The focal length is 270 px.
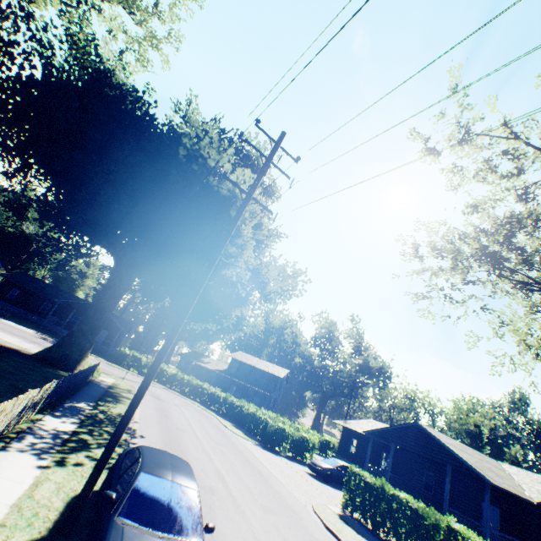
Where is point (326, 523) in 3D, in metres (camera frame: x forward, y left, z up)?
(11.66, -2.42, -10.92)

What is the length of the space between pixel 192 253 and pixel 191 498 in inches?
728

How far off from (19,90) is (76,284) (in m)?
80.6

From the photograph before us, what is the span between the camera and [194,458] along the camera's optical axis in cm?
1288

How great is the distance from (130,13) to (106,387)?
79.6 feet

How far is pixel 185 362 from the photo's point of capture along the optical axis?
5425 centimetres

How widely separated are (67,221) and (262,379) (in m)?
47.0

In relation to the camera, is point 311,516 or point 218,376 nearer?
point 311,516

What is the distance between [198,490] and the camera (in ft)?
18.7

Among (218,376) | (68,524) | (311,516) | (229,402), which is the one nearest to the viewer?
(68,524)

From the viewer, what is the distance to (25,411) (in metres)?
8.48

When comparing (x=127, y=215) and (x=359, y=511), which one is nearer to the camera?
(x=359, y=511)

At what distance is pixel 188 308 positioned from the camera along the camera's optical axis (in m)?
6.95

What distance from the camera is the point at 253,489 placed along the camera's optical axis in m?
12.2

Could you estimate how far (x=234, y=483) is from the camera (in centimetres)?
1185

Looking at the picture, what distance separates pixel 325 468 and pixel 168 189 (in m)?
23.6

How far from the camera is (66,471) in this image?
7.14m

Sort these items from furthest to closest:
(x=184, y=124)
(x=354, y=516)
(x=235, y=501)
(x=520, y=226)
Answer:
(x=184, y=124)
(x=354, y=516)
(x=520, y=226)
(x=235, y=501)

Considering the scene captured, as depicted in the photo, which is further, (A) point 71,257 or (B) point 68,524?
(A) point 71,257

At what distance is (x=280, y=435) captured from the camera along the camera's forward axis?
81.5 feet

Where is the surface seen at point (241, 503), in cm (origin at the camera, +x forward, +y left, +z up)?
(1018, 110, -876)

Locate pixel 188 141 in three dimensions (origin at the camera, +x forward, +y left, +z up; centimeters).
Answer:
(1628, 491, 776)

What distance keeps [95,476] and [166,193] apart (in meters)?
17.3
